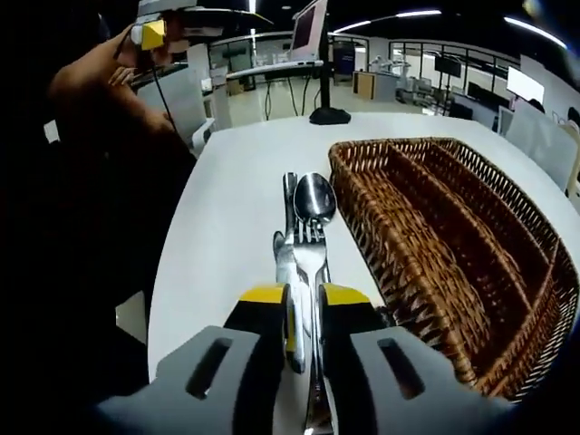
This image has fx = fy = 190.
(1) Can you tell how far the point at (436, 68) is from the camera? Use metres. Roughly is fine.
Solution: 2.48 metres
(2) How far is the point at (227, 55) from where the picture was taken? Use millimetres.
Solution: 4387 millimetres
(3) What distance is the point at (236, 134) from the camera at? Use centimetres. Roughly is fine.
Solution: 42 centimetres
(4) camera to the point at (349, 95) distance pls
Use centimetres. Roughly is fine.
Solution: 473 centimetres
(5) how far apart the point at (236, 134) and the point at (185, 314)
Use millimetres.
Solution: 397 millimetres
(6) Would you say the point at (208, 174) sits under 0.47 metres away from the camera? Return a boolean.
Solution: true
